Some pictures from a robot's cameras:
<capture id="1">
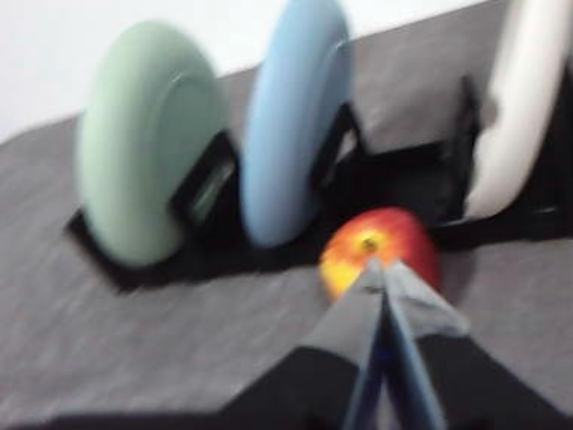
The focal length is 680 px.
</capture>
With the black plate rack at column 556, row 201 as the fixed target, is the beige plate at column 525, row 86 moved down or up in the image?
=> down
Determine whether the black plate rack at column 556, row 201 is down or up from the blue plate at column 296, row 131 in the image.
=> down
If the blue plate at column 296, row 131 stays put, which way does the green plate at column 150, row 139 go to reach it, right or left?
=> right
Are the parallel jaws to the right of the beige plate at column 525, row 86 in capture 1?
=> no
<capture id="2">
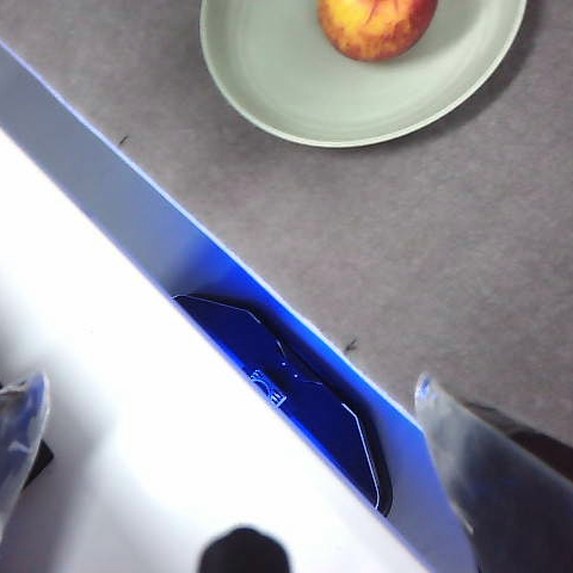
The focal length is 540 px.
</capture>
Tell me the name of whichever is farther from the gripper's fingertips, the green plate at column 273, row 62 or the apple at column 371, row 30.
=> the green plate
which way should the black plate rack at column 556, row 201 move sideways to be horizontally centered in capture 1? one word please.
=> left
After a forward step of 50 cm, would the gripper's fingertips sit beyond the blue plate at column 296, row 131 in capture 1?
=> yes
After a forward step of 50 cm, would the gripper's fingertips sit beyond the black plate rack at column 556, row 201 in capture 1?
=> yes
